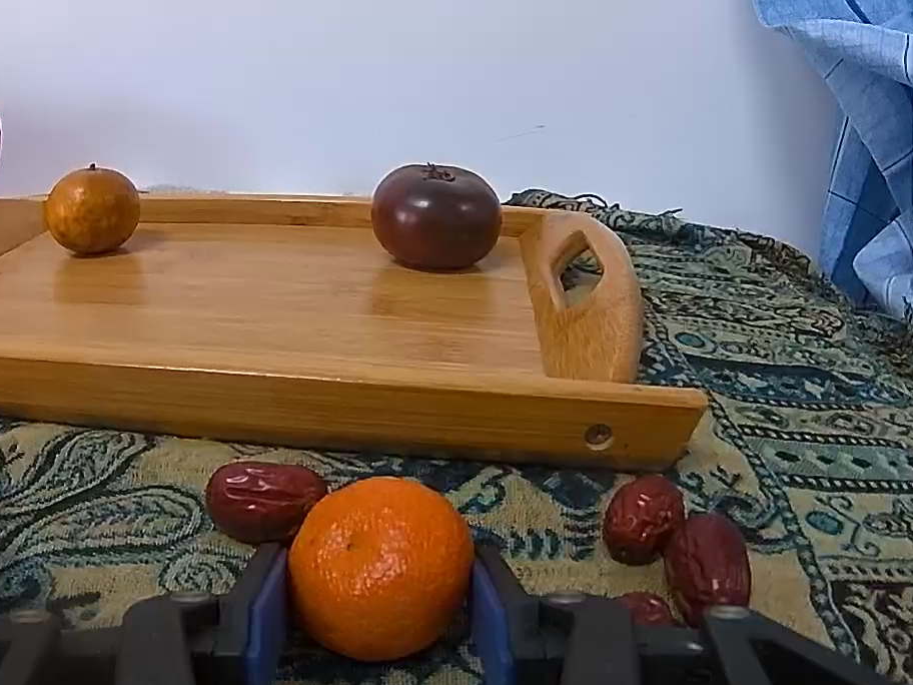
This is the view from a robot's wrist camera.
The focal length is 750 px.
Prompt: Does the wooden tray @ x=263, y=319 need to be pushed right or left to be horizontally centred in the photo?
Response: Right

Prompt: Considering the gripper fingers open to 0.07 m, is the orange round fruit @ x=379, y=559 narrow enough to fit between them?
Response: Yes

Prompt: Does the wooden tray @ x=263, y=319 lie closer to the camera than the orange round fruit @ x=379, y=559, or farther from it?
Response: Farther

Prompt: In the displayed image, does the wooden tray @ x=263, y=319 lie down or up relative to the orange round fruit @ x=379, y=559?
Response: Up

